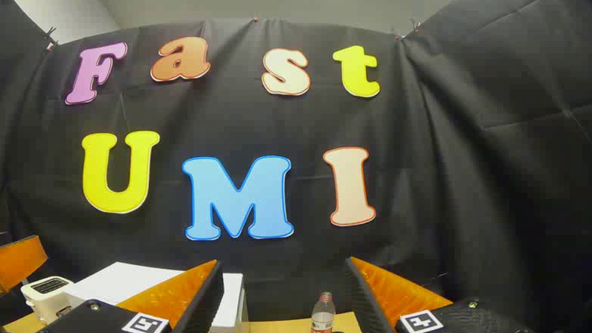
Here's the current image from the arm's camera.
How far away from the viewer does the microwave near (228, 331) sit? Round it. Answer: I'd estimate 34 cm.
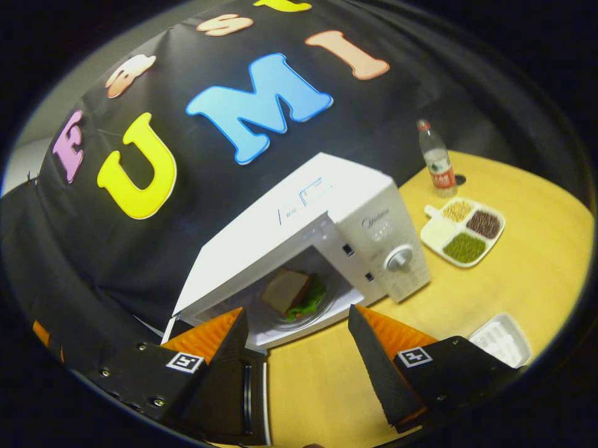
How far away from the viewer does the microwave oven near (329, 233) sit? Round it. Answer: I'd estimate 23 cm.
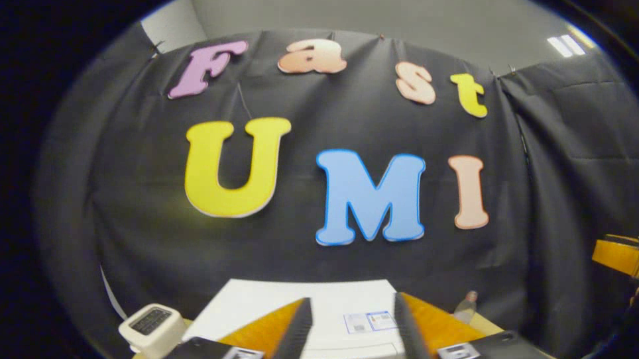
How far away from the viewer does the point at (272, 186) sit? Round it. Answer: I'd estimate 58 cm.
